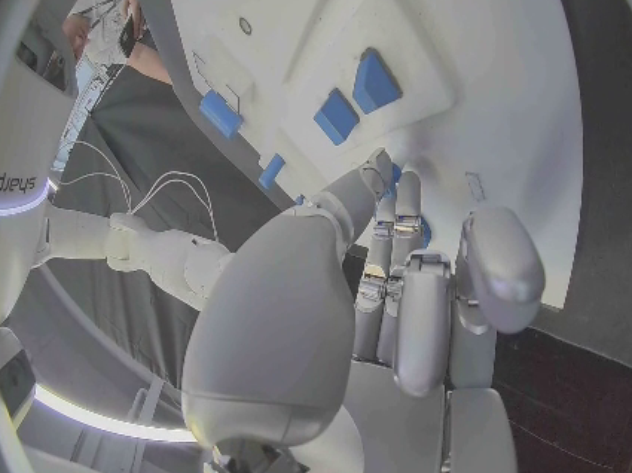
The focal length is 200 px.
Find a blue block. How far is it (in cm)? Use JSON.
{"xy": [375, 87], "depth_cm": 7.6}
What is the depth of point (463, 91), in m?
0.068
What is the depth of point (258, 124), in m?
0.233
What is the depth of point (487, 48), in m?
0.048
